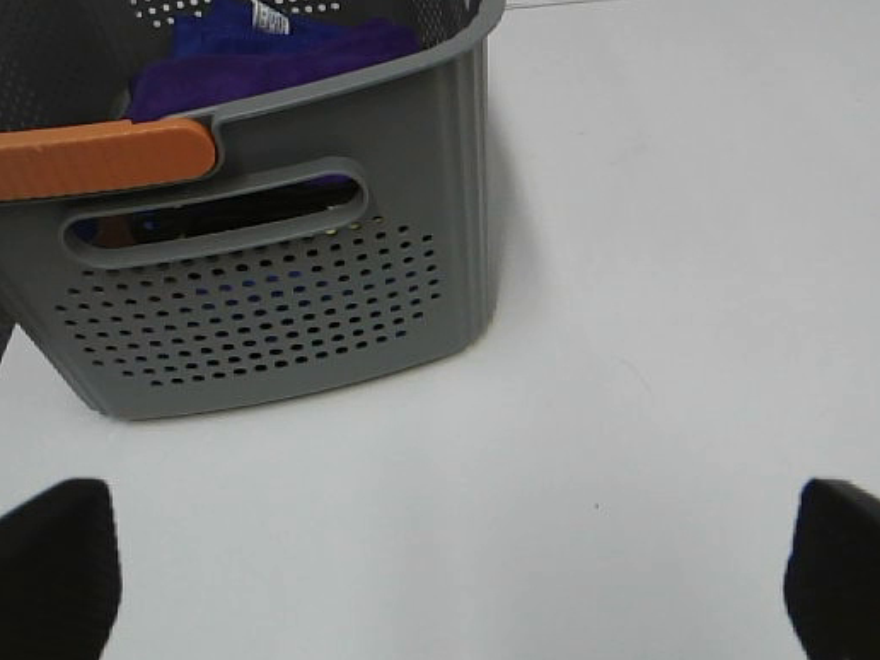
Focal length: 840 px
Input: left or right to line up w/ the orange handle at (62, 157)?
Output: Left
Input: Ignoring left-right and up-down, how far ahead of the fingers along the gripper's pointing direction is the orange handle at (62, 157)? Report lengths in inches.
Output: 7.7 inches
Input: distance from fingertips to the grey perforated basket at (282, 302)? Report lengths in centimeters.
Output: 27.9 centimeters
